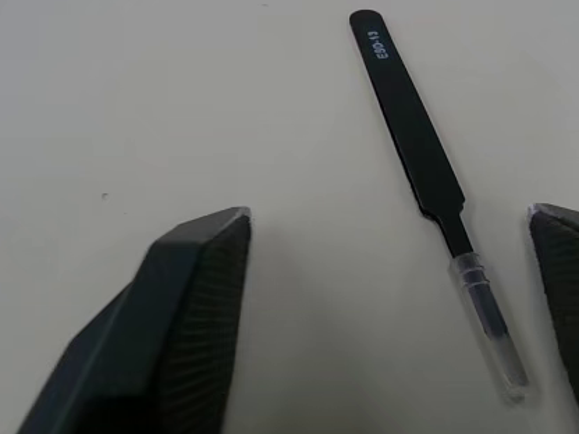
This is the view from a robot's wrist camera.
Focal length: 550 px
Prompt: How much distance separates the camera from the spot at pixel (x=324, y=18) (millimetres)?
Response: 136 mm

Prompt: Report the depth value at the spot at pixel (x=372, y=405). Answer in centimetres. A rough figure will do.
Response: 8 cm

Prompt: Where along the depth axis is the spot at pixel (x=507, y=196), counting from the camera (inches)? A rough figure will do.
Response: 4 in

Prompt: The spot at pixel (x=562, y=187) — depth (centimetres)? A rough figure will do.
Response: 10 cm

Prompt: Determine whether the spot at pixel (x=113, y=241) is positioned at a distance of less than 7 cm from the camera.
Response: No

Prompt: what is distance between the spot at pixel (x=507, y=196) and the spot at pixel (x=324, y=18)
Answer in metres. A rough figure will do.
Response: 0.07 m

